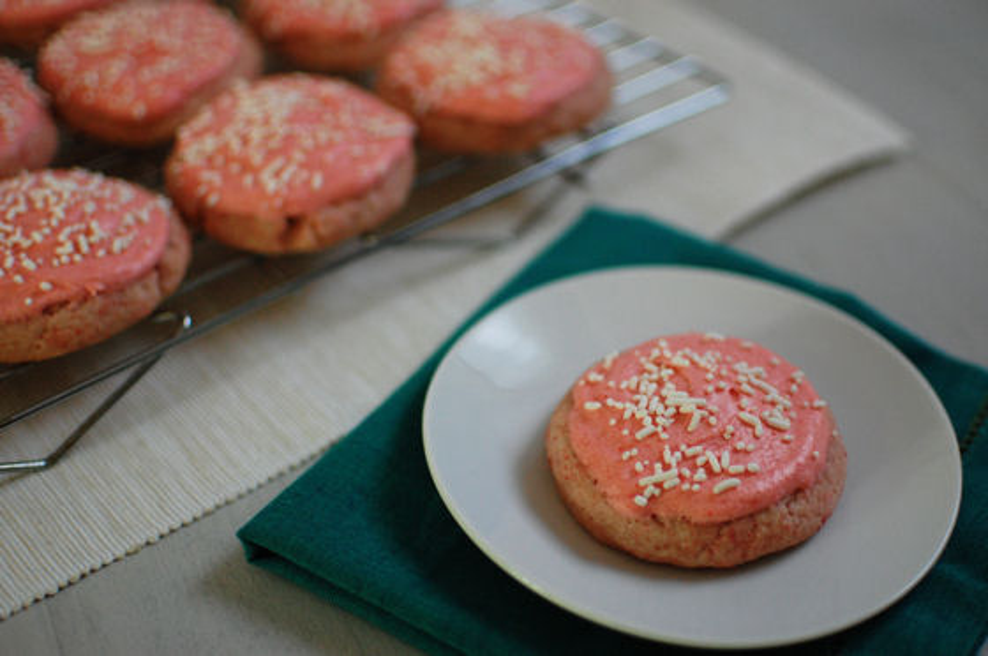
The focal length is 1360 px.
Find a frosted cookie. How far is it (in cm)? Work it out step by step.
Location: (697, 454)
Edges: (546, 439), (845, 464)
Size in the image = sqrt((845 - 546)^2 + (464 - 439)^2) = 300 px
True size ≈ 8.4 cm
Distance = focal length * true size / size in the image = 1360 * 8.4 / 300 = 38.1 cm
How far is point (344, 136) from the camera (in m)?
0.48
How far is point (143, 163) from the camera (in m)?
0.53
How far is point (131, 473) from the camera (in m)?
0.42
